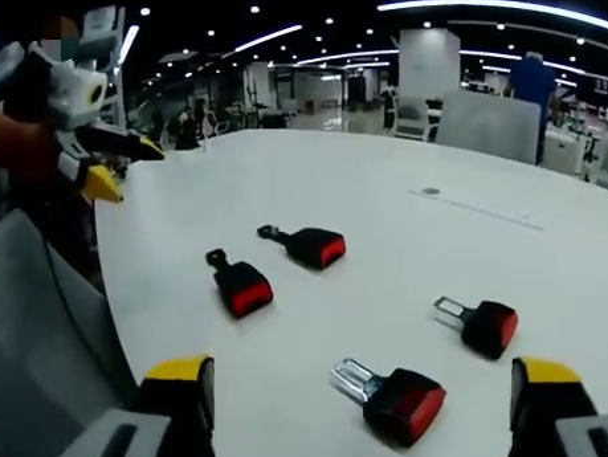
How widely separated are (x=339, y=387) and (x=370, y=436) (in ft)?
0.165

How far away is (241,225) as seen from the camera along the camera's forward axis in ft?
1.594

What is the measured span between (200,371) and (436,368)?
7.95 inches

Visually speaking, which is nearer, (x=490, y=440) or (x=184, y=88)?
(x=490, y=440)

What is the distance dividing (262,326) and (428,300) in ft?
0.584

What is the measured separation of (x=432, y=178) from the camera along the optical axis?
641 millimetres

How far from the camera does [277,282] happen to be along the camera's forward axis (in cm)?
33.2

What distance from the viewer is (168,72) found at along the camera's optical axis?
17.557 ft

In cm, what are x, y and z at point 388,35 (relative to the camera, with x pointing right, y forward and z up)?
(164.6, 486.5, 429.3)

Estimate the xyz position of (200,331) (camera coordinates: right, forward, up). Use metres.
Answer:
(-0.113, 0.269, -0.107)

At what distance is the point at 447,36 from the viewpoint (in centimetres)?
399.1

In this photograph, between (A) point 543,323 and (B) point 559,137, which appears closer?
(A) point 543,323

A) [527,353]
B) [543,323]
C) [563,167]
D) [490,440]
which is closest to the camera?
[490,440]

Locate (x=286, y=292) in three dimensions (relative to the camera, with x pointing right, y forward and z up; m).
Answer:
(-0.021, 0.315, -0.072)

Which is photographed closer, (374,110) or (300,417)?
(300,417)

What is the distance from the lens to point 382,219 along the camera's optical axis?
456mm

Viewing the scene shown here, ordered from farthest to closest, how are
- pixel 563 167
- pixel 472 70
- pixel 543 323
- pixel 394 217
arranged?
pixel 472 70, pixel 563 167, pixel 394 217, pixel 543 323

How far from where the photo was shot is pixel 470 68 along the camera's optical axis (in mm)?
4707

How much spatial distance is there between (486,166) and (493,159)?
0.148 metres

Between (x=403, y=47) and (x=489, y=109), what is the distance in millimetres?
5006

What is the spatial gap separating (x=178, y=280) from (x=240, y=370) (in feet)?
0.610

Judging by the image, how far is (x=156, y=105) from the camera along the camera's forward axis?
5.413m

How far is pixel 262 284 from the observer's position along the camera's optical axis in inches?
11.50
